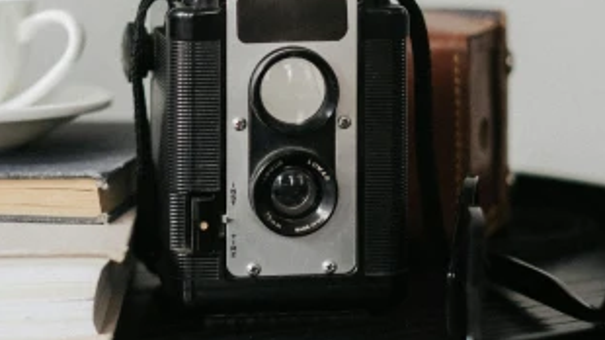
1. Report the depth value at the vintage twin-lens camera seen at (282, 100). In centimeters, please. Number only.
75.5
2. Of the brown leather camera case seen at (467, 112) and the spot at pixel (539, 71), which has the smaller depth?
brown leather camera case seen at (467, 112)
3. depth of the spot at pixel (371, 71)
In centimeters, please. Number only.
76.0
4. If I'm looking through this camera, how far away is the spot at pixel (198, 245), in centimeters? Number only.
75.8
